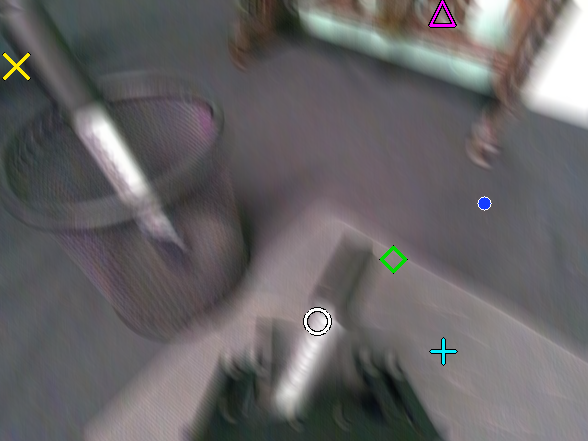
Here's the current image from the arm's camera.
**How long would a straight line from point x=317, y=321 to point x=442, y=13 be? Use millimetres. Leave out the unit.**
255

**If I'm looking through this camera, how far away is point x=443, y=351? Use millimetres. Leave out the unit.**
180

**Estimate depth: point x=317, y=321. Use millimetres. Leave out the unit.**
154

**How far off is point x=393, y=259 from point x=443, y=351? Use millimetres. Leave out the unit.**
57

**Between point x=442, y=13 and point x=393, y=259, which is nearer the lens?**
point x=393, y=259

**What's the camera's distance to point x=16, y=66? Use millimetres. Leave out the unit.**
378

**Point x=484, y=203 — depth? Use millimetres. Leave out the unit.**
241

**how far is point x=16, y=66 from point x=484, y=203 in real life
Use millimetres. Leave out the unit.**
467

